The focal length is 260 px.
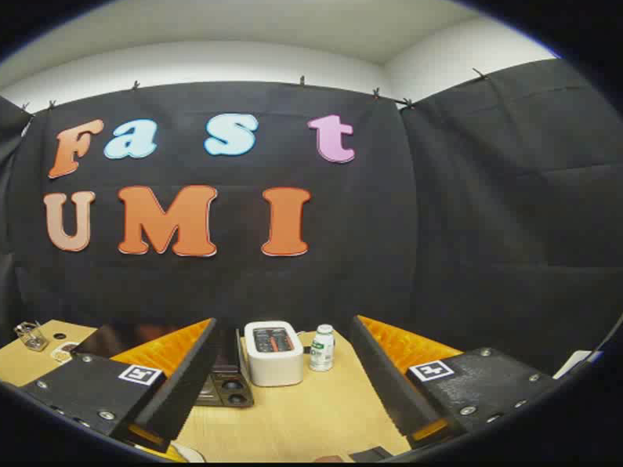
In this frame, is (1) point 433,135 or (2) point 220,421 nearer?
(2) point 220,421

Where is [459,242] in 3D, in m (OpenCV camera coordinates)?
(0.553, 0.037, 0.837)

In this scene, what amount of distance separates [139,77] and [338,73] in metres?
1.081

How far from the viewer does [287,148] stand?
2.819 feet

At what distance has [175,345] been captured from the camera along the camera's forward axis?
10.3cm

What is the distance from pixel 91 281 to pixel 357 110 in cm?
130.6

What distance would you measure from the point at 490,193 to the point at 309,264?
71.4cm

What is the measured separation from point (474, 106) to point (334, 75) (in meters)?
0.790

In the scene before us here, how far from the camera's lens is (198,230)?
0.775 meters

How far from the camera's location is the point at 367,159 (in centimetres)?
94.7

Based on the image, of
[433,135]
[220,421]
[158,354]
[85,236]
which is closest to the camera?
[158,354]

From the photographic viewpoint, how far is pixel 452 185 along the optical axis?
0.862 meters

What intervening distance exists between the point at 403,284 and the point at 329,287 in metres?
0.320

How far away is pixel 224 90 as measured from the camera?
0.794 m

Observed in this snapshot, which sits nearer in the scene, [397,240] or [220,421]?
[220,421]

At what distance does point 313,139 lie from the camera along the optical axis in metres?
0.887

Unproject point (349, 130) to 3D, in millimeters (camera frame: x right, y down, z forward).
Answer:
(160, -463, 927)

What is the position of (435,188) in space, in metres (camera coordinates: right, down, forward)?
(0.503, -0.205, 0.933)

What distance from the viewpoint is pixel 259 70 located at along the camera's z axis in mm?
1028

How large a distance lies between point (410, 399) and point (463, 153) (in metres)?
1.007

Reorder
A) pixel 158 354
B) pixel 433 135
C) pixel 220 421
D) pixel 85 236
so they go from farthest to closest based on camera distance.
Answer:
1. pixel 433 135
2. pixel 85 236
3. pixel 220 421
4. pixel 158 354

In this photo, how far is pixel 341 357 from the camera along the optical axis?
26.82 inches

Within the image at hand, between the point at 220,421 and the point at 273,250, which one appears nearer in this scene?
the point at 220,421
